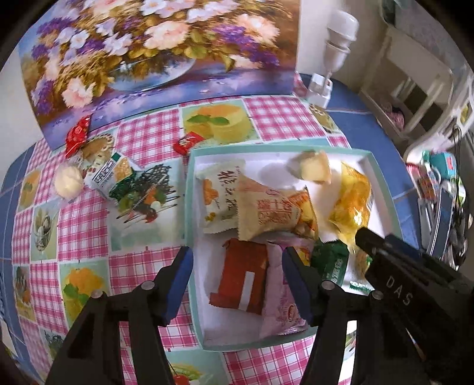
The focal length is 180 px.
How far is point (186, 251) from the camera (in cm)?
10.5
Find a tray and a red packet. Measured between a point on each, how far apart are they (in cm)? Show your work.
Tray: at (189, 189), depth ≈ 20.4 cm
Red packet: at (241, 278), depth ≈ 16.6 cm
Difference across the image ≈ 10.7 cm
Depth difference = 20.4 - 16.6 = 3.8 cm
Distance = √(difference across the image² + depth difference²) = √(10.7² + 3.8²) = 11.4 cm
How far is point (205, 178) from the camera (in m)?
0.213
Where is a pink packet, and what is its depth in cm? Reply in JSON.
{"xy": [281, 299], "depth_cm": 14.3}
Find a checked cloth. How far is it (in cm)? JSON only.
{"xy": [147, 136], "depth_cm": 26.8}
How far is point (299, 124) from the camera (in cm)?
29.2
